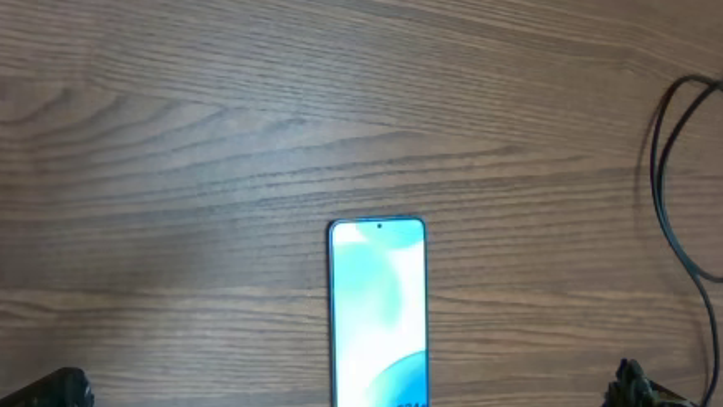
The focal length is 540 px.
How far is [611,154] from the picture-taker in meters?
0.484

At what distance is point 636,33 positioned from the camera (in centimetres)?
49.3

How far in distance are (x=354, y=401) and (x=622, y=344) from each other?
0.268 metres

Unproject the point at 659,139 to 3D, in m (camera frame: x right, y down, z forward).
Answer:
(0.279, -0.060, 0.505)

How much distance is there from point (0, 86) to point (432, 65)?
288 mm

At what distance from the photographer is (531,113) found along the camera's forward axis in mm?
451

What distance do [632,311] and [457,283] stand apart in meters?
0.193

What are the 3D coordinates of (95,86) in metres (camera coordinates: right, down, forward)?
(-0.164, -0.072, 0.329)

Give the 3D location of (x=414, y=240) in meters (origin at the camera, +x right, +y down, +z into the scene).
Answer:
(0.039, 0.028, 0.401)

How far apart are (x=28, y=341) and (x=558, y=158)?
41.4 cm

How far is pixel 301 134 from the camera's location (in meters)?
0.378

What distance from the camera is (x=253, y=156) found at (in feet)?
1.198

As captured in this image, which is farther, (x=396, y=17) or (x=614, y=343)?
(x=614, y=343)

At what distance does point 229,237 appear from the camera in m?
0.360

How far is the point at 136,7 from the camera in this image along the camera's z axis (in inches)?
13.27

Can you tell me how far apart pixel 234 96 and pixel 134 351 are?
0.177 metres

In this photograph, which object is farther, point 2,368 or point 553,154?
point 553,154

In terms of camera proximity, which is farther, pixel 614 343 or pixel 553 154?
pixel 614 343

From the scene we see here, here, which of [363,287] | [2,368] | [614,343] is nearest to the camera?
[2,368]

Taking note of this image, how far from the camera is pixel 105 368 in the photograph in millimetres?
333

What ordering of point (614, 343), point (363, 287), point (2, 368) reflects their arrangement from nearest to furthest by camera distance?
point (2, 368)
point (363, 287)
point (614, 343)

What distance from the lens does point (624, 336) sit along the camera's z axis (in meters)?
0.494

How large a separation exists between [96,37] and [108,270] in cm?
14.4
